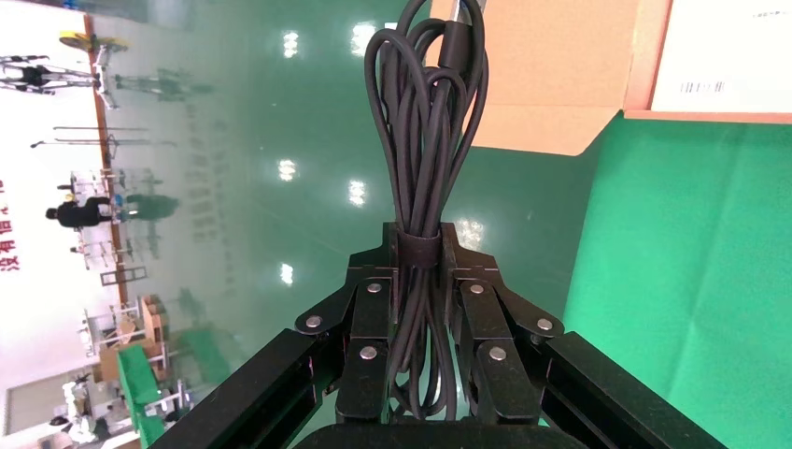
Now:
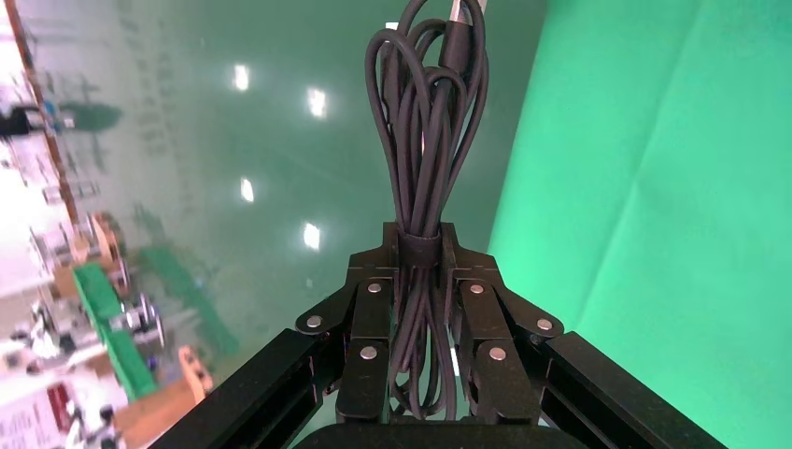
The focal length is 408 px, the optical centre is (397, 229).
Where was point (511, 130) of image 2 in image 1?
[569, 262]
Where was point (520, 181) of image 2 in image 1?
[581, 307]
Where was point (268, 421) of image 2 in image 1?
on the gripper
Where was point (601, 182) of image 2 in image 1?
[659, 314]
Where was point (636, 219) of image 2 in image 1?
[698, 350]
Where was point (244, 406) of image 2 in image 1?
on the gripper
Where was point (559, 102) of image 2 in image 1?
[614, 242]
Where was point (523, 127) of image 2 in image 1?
[581, 260]
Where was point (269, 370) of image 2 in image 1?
on the gripper
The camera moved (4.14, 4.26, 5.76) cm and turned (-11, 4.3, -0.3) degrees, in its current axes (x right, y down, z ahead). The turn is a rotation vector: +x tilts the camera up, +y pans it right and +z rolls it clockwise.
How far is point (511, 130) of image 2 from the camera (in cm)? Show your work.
In image 1: (569, 262)
Lens distortion: small
Corrected for the turn = (569, 262) rotated by (11, -4.3, 0.3) degrees = (534, 184)
Shift in y = 184 - 130 = 54 px
Pixels from centre = 184 - 229 = -45 px
Depth = (focal length * move down - pixels from centre * move ahead) / shift = (408 * 4.26 - (-45) * 5.76) / 54 = (1738.08 - (-259.2)) / 54 = 1997.28 / 54 = 37.0 cm
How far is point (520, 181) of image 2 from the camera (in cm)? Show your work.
In image 1: (581, 307)
Lens distortion: small
Corrected for the turn = (581, 307) rotated by (11, -4.3, 0.3) degrees = (542, 227)
Shift in y = 227 - 181 = 46 px
Pixels from centre = 227 - 229 = -2 px
Depth = (focal length * move down - pixels from centre * move ahead) / shift = (408 * 4.26 - (-2) * 5.76) / 46 = (1738.08 - (-11.52)) / 46 = 1749.6 / 46 = 38.0 cm
